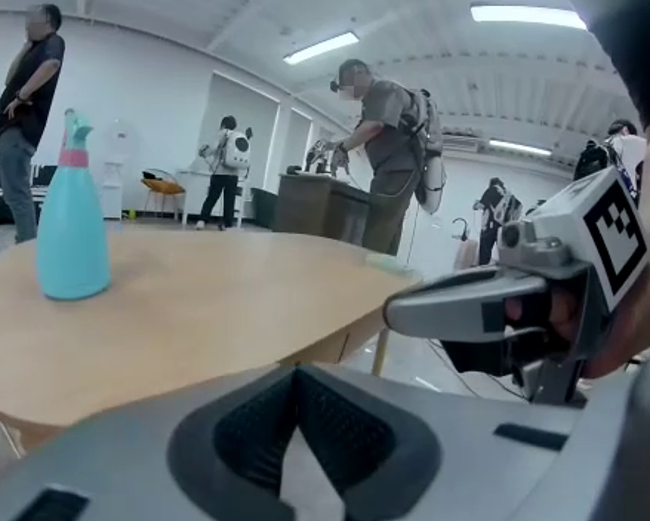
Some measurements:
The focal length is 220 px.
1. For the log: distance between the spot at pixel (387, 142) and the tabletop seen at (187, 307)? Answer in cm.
about 136 centimeters
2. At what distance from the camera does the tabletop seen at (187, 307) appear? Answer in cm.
about 20 centimeters
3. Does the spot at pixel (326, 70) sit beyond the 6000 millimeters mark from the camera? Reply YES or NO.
NO
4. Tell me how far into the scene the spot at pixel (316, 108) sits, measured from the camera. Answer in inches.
about 158 inches
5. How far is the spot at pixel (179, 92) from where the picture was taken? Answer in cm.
about 223 centimeters
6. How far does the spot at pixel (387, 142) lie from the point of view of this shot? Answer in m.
about 1.21 meters
